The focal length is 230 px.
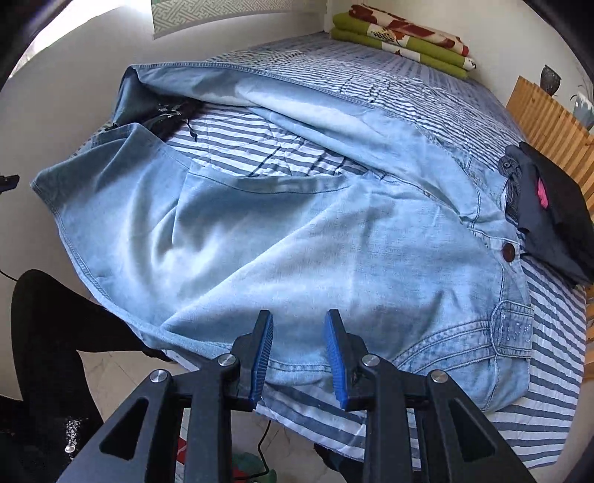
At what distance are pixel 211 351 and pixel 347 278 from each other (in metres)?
0.117

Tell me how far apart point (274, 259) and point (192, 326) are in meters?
0.087

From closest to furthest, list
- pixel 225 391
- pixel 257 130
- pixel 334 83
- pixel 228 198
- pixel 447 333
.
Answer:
pixel 225 391 < pixel 447 333 < pixel 228 198 < pixel 257 130 < pixel 334 83

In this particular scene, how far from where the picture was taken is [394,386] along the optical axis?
0.062 m

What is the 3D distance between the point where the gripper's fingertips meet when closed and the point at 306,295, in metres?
0.047

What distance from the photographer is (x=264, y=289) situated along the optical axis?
0.575 ft

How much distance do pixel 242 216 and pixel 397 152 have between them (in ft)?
0.705

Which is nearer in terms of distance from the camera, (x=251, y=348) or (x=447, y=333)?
(x=251, y=348)

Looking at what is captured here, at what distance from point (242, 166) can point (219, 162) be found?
0.039 m

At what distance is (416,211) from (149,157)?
39.8 cm

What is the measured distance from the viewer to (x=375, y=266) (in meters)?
0.185

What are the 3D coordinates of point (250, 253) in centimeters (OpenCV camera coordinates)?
(-4.6, -0.5, 22.1)

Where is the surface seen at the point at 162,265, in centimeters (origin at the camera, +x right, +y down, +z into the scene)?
(-14.5, 0.8, 21.7)

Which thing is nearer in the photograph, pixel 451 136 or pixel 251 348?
pixel 251 348

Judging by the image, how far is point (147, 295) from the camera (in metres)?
0.197

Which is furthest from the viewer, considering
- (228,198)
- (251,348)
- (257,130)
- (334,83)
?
(334,83)

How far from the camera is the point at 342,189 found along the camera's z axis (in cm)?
24.7

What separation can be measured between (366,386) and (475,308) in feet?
0.531

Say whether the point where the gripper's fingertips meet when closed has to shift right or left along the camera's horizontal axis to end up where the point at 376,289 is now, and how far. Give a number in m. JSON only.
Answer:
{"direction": "right", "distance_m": 0.062}

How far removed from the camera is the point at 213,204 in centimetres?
22.5

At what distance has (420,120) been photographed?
371 millimetres

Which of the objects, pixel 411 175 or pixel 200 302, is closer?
pixel 200 302

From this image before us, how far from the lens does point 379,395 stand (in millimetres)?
60

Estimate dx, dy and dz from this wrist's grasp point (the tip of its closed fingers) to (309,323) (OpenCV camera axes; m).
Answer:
(0.008, 0.012, 0.036)

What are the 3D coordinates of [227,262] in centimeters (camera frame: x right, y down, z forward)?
(-6.9, 0.4, 21.7)

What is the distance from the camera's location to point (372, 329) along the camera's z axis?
0.165 m

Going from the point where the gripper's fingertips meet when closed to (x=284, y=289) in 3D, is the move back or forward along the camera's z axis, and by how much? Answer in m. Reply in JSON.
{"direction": "forward", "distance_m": 0.048}
